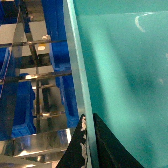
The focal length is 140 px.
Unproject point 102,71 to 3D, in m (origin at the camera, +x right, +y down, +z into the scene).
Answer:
(0.024, -0.017, 0.192)

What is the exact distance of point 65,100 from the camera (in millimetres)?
628

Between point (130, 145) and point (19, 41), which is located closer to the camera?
point (130, 145)

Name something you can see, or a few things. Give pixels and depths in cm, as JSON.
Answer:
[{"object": "bin", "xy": [129, 77], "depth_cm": 19.8}]

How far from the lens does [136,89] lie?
0.20 m

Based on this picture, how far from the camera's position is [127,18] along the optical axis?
225 mm

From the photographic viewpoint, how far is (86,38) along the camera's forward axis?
0.20 meters

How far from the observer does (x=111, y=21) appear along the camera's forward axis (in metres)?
0.22

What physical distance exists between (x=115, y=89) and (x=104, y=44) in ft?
0.22

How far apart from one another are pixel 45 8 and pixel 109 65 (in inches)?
13.61

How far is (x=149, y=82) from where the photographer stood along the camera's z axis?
203 millimetres

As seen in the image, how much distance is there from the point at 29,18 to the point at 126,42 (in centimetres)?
68.2

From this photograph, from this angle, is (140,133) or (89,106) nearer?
(89,106)

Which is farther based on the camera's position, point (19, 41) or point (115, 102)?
point (19, 41)

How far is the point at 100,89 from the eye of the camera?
0.597ft

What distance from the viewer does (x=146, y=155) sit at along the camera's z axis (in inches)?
6.48

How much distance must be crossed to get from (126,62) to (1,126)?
253mm

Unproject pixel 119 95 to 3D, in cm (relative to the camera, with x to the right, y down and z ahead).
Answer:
(4.5, 1.5, 18.6)
